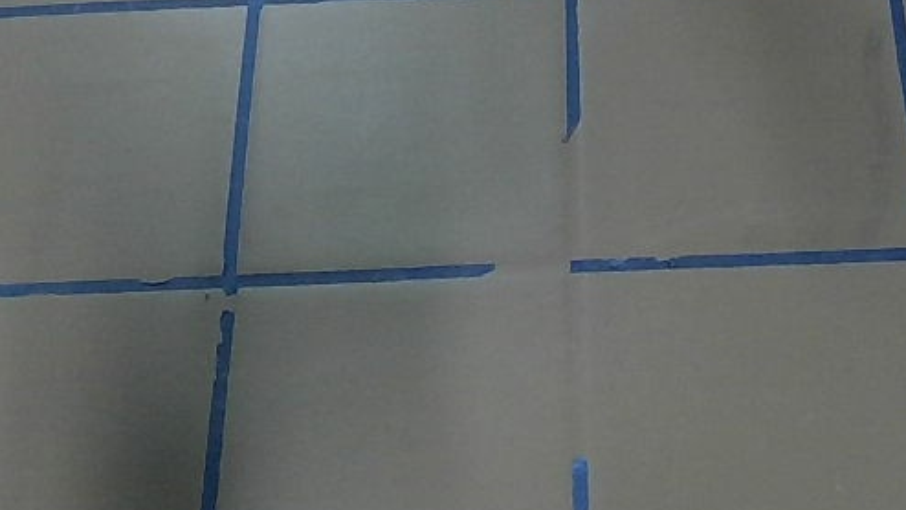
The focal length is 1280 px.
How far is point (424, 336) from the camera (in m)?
0.870
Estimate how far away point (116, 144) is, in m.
0.946
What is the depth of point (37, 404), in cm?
86.5
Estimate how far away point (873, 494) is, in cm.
80.6
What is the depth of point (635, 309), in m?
0.868
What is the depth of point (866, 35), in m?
0.947
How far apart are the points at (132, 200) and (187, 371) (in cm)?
14.4
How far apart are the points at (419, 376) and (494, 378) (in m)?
0.051
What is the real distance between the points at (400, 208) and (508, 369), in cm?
14.5
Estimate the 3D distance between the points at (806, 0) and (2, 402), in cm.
64.0
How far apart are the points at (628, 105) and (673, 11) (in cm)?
8.7
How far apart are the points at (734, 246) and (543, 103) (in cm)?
17.9
